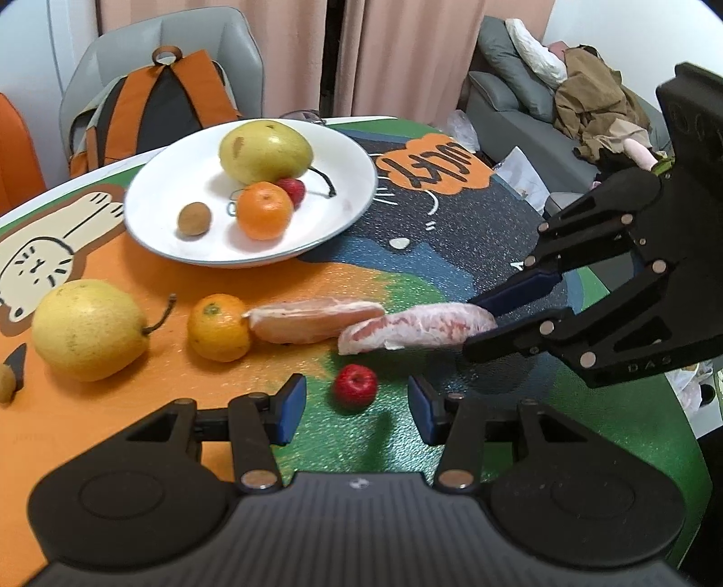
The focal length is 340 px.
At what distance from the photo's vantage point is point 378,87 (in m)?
1.43

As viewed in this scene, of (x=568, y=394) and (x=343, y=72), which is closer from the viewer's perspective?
(x=568, y=394)

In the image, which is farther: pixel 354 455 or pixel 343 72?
pixel 343 72

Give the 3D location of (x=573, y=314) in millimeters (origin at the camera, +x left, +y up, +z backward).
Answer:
(-100, -6, -134)

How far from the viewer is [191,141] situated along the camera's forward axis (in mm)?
274

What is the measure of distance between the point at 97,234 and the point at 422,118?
1.89m

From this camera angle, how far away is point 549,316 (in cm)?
13.9

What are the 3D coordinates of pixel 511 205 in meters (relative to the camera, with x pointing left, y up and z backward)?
(-0.169, 0.107, -0.333)

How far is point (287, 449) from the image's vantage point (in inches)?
6.55

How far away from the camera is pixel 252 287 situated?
0.23 metres

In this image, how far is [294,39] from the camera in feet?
3.59

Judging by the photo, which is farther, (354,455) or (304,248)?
(304,248)

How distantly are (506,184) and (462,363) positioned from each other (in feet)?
0.84

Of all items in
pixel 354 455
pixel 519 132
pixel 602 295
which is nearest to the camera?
pixel 354 455

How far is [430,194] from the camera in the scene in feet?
1.05

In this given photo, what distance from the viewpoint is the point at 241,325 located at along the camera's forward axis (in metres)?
0.17

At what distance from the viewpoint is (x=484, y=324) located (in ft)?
0.57

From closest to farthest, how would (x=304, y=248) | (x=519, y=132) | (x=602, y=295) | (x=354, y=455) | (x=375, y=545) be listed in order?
(x=375, y=545) < (x=354, y=455) < (x=304, y=248) < (x=602, y=295) < (x=519, y=132)

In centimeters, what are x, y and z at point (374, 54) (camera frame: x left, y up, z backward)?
(-7.9, 115.5, -126.2)

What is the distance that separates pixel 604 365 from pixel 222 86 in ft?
2.20

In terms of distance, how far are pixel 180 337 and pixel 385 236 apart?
175 millimetres

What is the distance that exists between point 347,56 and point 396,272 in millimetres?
1464

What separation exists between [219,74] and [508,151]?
1.54 meters
